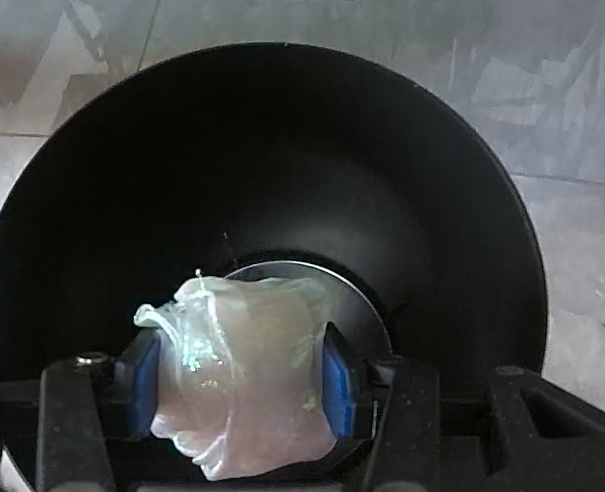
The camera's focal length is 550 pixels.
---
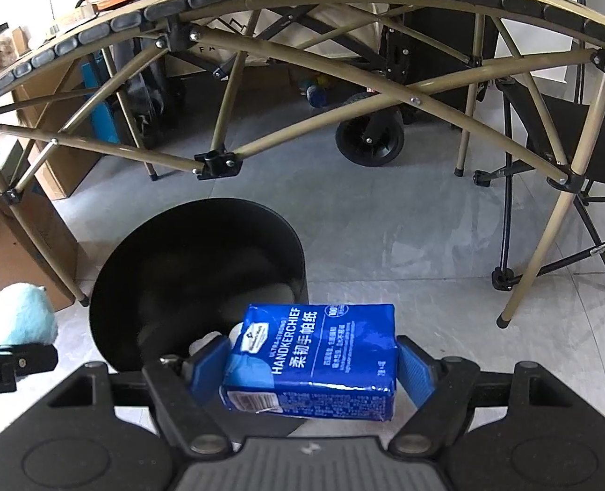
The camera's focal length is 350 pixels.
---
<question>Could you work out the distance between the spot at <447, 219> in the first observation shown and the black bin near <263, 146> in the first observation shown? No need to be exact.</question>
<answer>99 mm</answer>
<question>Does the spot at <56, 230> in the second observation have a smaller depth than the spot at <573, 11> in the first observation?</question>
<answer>nope</answer>
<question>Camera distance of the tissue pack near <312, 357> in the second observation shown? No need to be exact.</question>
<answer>122 mm</answer>
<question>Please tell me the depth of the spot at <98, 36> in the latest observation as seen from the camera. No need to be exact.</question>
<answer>175 mm</answer>
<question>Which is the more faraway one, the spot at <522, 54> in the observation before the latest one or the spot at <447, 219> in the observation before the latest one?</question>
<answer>the spot at <522, 54> in the observation before the latest one</answer>
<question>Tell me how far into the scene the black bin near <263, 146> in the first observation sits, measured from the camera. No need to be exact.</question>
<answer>275 mm</answer>
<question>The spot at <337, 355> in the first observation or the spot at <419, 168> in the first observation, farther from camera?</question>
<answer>the spot at <419, 168> in the first observation</answer>
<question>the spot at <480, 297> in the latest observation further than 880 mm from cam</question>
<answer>nope</answer>
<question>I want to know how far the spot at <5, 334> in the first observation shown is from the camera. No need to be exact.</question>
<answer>195 mm</answer>
